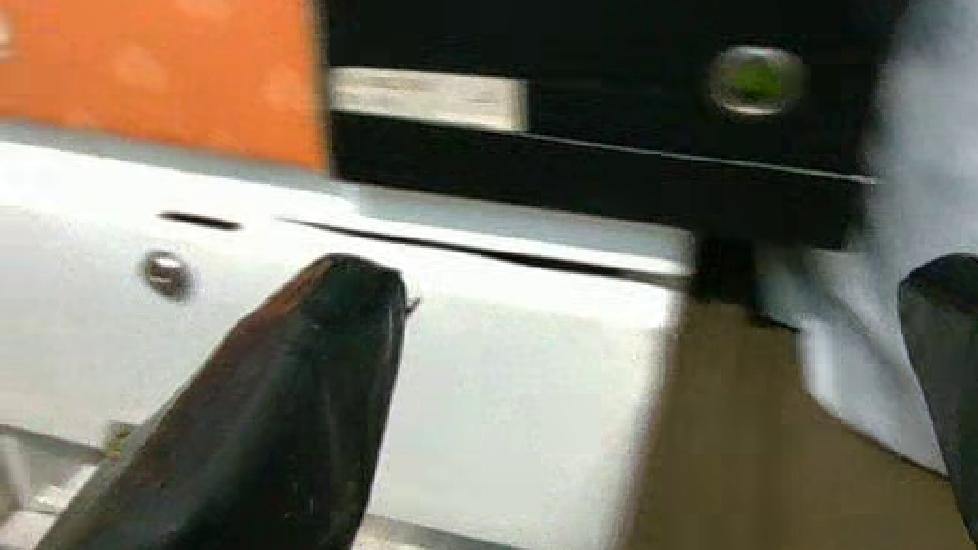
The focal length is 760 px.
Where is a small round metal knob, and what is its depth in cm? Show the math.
Location: (164, 271)
Opposite edges: (148, 255), (186, 293)
Apparent size = √((186 − 148)² + (293 − 255)²) = 54 px
True size ≈ 2.2 cm
Distance = focal length × true size / apparent size = 760 × 2.2 / 54 = 31.0 cm
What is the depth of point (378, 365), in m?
0.087
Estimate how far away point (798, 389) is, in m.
0.317
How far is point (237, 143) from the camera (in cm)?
30.1
